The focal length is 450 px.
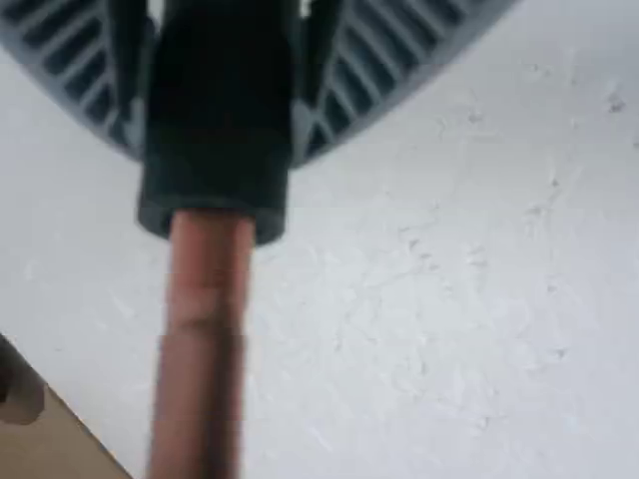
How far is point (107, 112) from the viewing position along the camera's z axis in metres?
0.086

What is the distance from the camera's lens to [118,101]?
83 millimetres

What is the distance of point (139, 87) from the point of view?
8.3 cm

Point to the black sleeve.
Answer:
[215, 150]

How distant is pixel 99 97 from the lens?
83 mm
